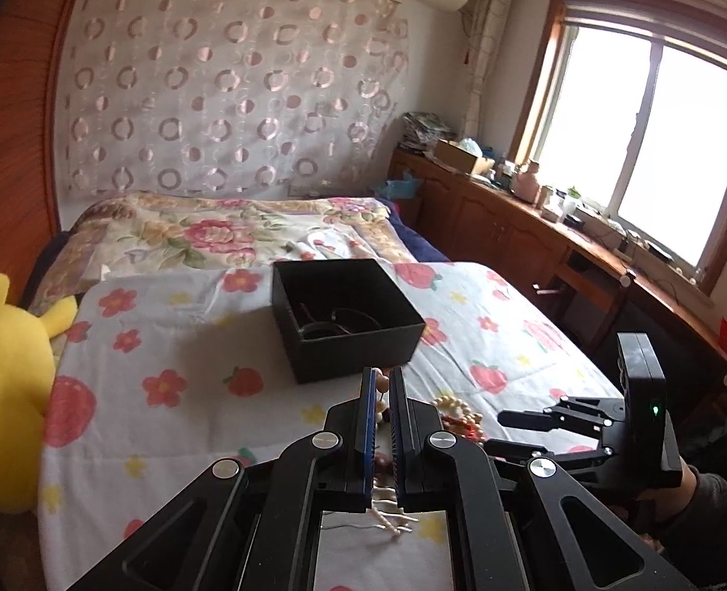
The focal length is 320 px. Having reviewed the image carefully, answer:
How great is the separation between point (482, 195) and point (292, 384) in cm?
165.1

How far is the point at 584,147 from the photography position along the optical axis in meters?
1.49

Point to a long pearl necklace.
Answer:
[382,386]

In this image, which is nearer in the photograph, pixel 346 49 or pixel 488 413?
pixel 488 413

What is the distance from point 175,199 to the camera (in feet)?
3.86

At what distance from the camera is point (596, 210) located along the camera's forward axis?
1.46m

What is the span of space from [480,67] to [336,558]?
249.7 cm

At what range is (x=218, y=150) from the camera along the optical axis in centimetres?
172.4

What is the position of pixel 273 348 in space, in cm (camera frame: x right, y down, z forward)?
(-9.2, 5.4, 31.8)

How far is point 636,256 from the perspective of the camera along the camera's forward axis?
3.829 ft

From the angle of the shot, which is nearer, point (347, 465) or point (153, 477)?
point (347, 465)

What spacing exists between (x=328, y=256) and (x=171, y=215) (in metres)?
0.66

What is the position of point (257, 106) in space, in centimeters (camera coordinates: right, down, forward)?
(-67.1, -116.2, 167.0)

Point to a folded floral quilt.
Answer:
[216, 229]

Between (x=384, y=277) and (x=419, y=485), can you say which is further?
(x=384, y=277)

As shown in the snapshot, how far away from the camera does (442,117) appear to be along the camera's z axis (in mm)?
2191

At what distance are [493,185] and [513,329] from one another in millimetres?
1535

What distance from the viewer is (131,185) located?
1.55 m

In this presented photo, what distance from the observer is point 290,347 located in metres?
0.29

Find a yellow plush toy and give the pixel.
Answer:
[2, 375]
